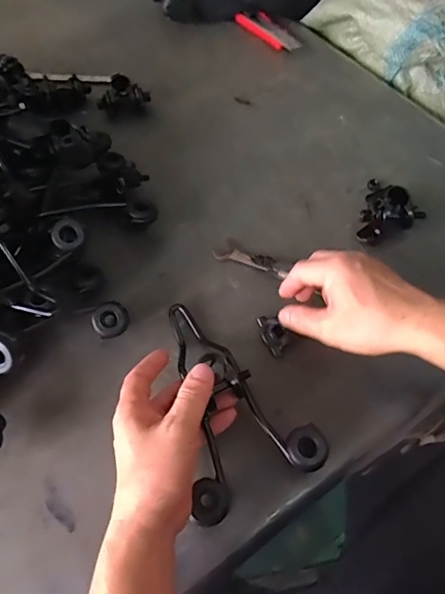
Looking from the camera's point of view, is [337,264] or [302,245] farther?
[302,245]

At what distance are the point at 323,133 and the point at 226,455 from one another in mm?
426

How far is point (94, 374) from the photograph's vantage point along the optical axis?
0.45 meters

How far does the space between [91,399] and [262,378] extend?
16.0 cm

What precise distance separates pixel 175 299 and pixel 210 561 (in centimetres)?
24.0

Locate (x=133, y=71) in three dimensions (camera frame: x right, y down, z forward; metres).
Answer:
(-0.138, -0.352, 0.722)

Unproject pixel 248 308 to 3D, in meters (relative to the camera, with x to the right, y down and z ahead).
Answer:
(0.027, 0.012, 0.478)

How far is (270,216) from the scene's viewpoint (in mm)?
551

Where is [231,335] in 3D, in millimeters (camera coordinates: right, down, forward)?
(9, 38, 466)

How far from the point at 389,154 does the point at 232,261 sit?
250mm

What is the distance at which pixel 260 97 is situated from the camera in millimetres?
655

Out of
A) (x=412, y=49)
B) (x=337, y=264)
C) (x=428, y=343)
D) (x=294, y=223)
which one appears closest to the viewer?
(x=428, y=343)

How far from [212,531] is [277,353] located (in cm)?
16.4

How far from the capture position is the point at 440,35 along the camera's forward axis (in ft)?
1.95

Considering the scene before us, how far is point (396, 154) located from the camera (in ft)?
1.88

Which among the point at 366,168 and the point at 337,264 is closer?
the point at 337,264

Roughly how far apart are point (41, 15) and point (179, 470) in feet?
2.73

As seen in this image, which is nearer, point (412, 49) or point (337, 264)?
point (337, 264)

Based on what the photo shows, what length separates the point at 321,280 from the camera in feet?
1.29

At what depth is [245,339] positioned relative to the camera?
46.3cm

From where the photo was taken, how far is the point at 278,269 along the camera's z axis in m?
0.49

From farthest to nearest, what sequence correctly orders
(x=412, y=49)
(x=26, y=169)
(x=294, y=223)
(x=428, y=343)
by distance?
(x=412, y=49), (x=294, y=223), (x=26, y=169), (x=428, y=343)

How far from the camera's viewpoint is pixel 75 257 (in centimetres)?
48.7
